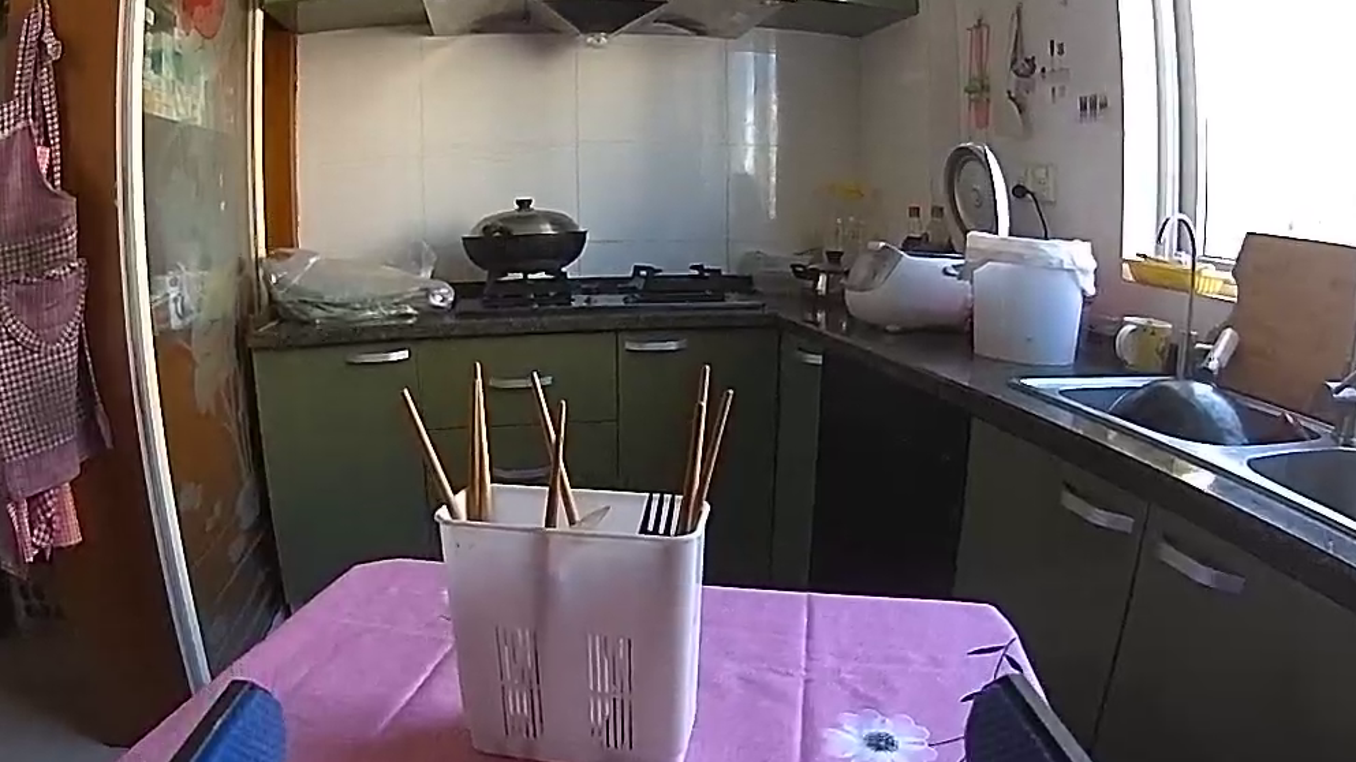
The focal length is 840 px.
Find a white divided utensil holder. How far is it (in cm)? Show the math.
Location: (572, 623)
Edge pixels: (453, 622), (698, 637)
Apparent size = √((698 - 453)² + (637 - 622)²) = 245 px
True size ≈ 13.8 cm
Distance from the camera = focal length × true size / apparent size = 840 × 13.8 / 245 = 47.3 cm
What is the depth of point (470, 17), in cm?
200.3
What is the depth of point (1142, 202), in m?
1.43
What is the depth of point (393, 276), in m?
1.97
